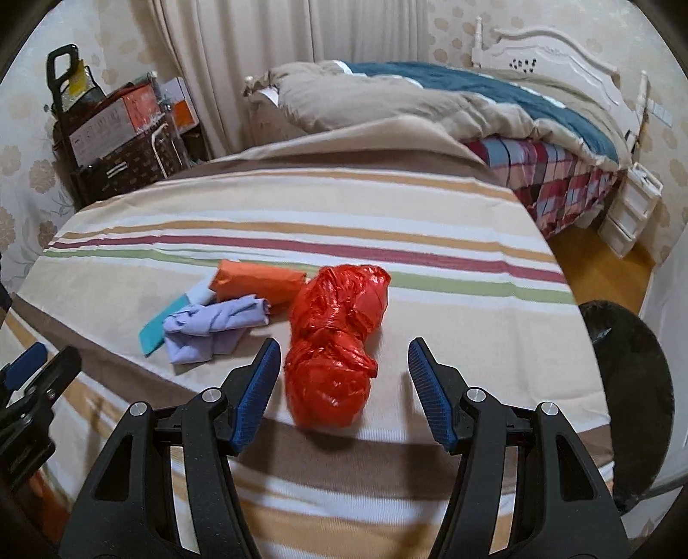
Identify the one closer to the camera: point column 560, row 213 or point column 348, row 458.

Point column 348, row 458

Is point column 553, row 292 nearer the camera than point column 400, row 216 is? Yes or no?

Yes

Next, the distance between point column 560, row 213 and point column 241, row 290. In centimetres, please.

99.6 cm

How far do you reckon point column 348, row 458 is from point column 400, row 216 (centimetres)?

17.8 cm

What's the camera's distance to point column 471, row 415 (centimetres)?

6.8 cm

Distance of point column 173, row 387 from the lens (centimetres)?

12.4 cm

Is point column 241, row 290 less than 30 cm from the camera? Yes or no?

Yes

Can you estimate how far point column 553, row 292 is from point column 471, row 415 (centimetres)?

14.5 cm

